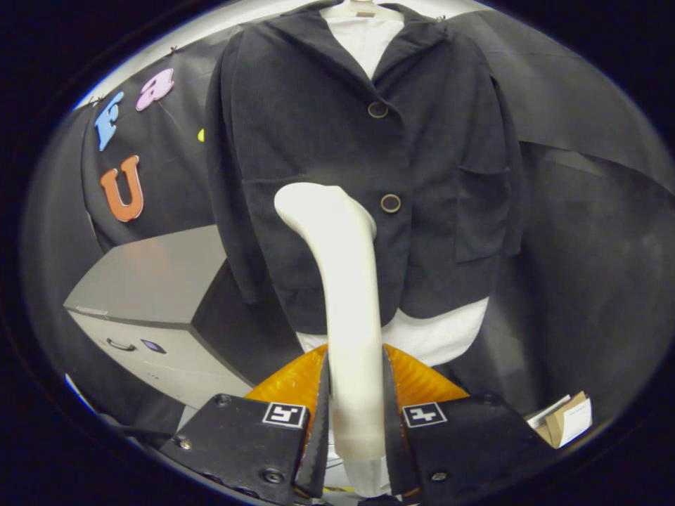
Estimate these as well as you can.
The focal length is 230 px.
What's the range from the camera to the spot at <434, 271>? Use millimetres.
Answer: 289 millimetres from the camera.
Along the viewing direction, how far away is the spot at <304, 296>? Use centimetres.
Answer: Approximately 29.5 centimetres.
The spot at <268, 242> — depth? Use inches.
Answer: The depth is 10.2 inches.
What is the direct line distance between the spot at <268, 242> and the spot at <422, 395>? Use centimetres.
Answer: About 23.4 centimetres, straight-line.
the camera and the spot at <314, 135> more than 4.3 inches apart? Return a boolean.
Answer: true
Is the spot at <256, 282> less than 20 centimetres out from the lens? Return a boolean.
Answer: false
